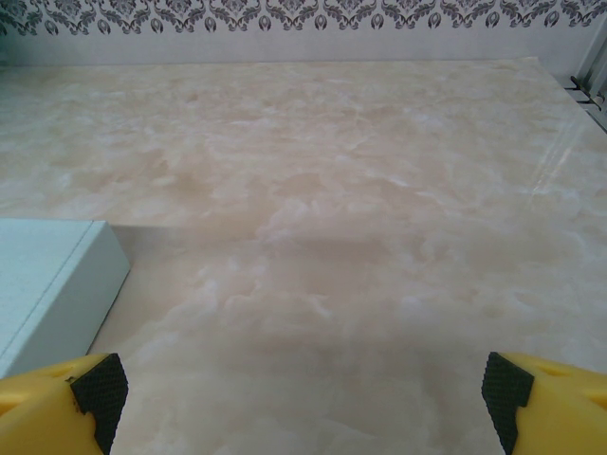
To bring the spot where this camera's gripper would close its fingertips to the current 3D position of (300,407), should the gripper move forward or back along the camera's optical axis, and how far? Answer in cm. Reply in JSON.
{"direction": "forward", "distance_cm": 7.4}

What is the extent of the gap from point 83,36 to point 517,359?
505 mm

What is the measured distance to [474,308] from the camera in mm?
200

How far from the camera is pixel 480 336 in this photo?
0.618 feet

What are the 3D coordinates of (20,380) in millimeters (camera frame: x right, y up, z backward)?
(-58, -30, -75)

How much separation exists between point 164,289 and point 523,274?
0.207 metres

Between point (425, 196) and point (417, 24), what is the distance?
0.236m

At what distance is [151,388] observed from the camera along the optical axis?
6.91 inches

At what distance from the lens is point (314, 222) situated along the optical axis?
24.8cm

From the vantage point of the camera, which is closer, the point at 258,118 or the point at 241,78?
the point at 258,118

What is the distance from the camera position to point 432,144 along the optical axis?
305mm

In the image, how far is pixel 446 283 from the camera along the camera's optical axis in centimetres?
21.1

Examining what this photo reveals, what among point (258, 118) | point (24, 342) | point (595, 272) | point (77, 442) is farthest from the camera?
point (258, 118)

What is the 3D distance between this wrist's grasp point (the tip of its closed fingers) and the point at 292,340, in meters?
0.099

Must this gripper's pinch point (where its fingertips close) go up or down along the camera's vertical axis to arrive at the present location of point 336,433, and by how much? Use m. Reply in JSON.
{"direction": "down", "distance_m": 0.052}

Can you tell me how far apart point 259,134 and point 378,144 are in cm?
10.2

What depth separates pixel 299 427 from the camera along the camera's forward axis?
0.532 feet

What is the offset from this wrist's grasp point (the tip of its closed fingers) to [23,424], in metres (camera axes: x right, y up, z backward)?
(-0.048, 0.003, 0.031)

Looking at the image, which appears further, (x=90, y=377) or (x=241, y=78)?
(x=241, y=78)

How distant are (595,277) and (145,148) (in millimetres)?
331

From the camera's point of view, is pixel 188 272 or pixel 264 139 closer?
pixel 188 272

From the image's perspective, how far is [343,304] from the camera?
20.4cm

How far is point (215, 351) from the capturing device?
7.39 inches

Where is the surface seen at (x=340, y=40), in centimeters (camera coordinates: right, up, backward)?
(4.1, 21.0, -40.7)

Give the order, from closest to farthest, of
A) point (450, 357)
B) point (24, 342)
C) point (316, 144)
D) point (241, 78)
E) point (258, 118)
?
point (24, 342), point (450, 357), point (316, 144), point (258, 118), point (241, 78)

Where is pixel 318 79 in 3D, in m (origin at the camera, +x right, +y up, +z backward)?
(0.015, 0.160, -0.391)

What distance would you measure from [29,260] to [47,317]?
1.45 inches
